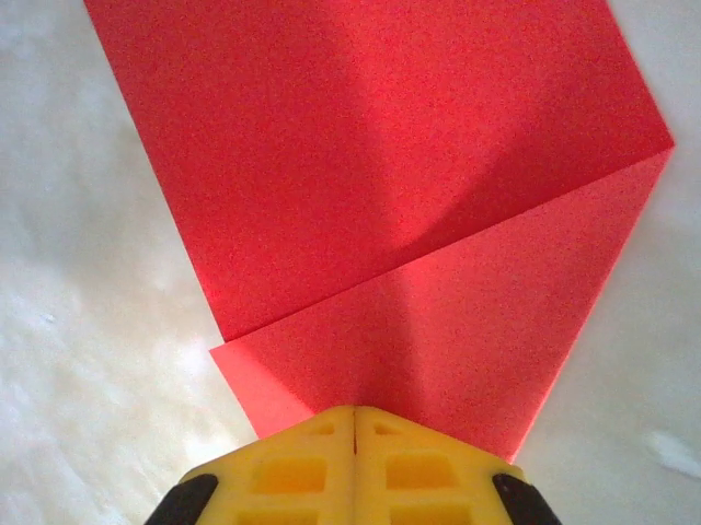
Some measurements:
does the camera sit more than 7 centimetres from the spot at pixel 16,419
True or false? True.
From this vantage point, how far off is the spot at pixel 174,388 in centimetres? No need to be exact. Answer in a sentence. The depth of the spot at pixel 174,388 is 12 centimetres.
Depth check: which is nearer the camera, the spot at pixel 105,352 or the spot at pixel 273,127? Answer in a sentence. The nearer to the camera, of the spot at pixel 105,352 and the spot at pixel 273,127, is the spot at pixel 273,127.
The spot at pixel 477,469 is how far from the camera in centimetres? No need to be exact. Answer in a sentence. The estimated depth of the spot at pixel 477,469 from the camera is 7 centimetres.
Hey, which is nearer the camera, the spot at pixel 374,223 or the spot at pixel 160,114? Answer in a sentence. For the spot at pixel 374,223 versus the spot at pixel 160,114, closer to the camera is the spot at pixel 374,223.
In three-dimensional space, how far apart are the spot at pixel 105,352 and the spot at pixel 174,388 in centimetres? No need to be exact. Answer in a sentence. Between the spot at pixel 105,352 and the spot at pixel 174,388, the distance is 3 centimetres.
In three-dimensional space, how far apart are the spot at pixel 16,419 and the spot at pixel 160,114 in centimetres? No need to be exact. Answer in a sentence. The real-world distance between the spot at pixel 16,419 and the spot at pixel 160,114 is approximately 14 centimetres.
